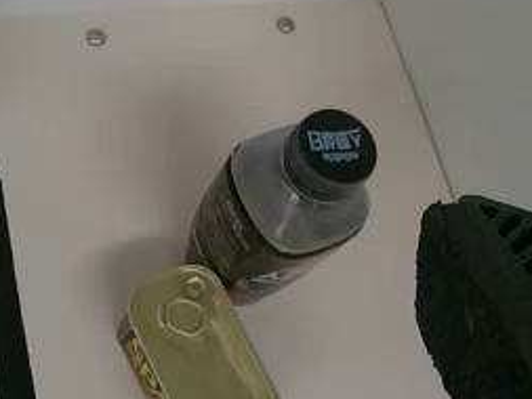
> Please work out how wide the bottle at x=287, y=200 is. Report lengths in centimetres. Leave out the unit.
6.6
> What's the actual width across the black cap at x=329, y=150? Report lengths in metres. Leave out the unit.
0.042
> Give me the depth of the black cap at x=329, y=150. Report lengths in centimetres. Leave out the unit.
36.9
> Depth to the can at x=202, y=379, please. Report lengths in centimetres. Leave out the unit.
43.2
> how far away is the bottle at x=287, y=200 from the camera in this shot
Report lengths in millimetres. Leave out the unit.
387
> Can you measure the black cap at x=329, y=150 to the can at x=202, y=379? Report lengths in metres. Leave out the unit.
0.145
